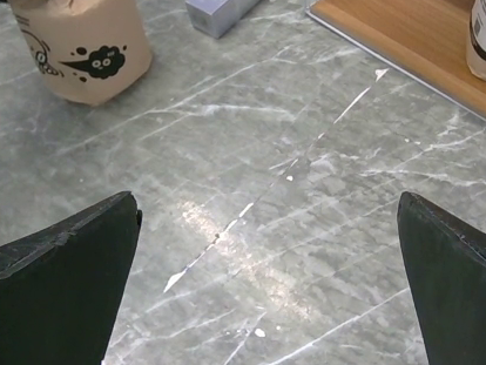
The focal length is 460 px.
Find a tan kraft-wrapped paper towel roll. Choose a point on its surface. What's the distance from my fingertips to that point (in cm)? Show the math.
Where the fingertips would meet: pixel (265, 204), depth ≈ 14.9 cm
Tan kraft-wrapped paper towel roll: pixel (83, 34), depth ≈ 42.9 cm
Forward = object depth - fingertip depth = 42.9 - 14.9 = 28.0 cm
Right of the fingertips ≈ -18.0 cm
Down from the fingertips ≈ -12.3 cm
Distance = √(forward² + right² + down²) = √(28.0² + (-18.0)² + (-12.3)²) = 35.5 cm
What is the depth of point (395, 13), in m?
0.535
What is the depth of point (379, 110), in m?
0.477
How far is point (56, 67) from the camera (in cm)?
45.4
